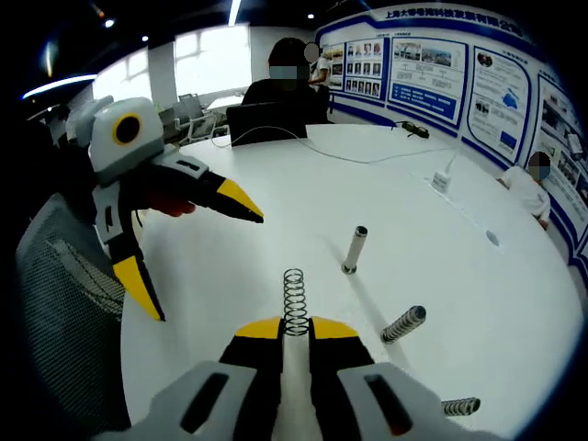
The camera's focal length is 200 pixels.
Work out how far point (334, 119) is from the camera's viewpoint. Maybe 3692 millimetres.
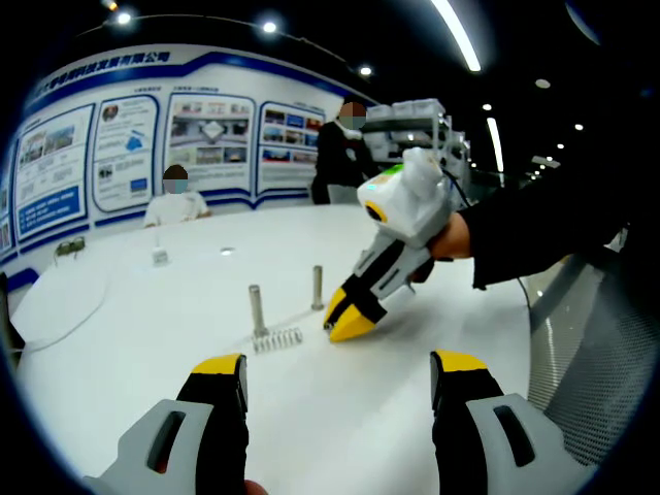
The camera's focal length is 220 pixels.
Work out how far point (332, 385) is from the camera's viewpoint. Maybe 165 millimetres.
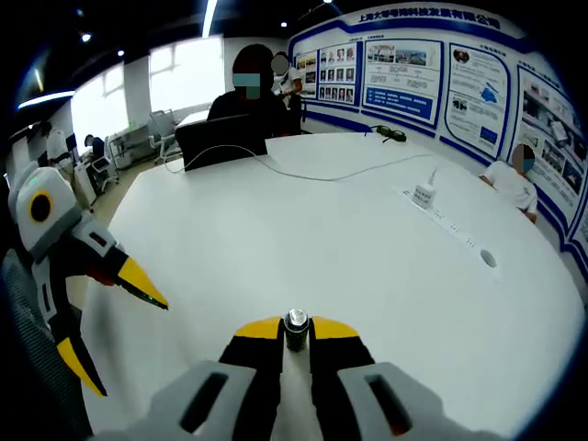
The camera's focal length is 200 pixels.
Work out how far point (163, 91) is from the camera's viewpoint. Maybe 2629 millimetres.
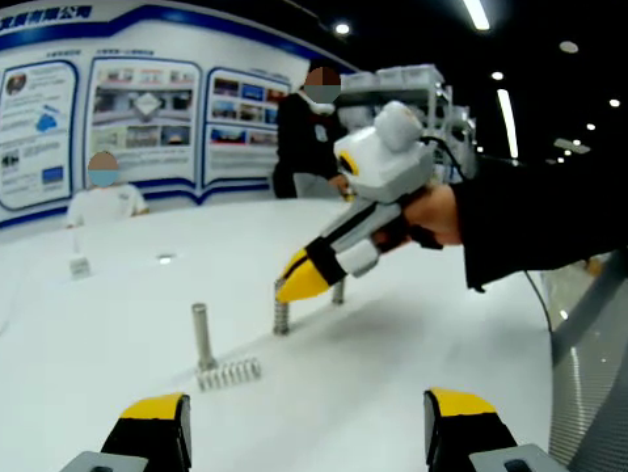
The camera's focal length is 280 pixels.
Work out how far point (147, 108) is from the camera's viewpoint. Maybe 1727 millimetres.
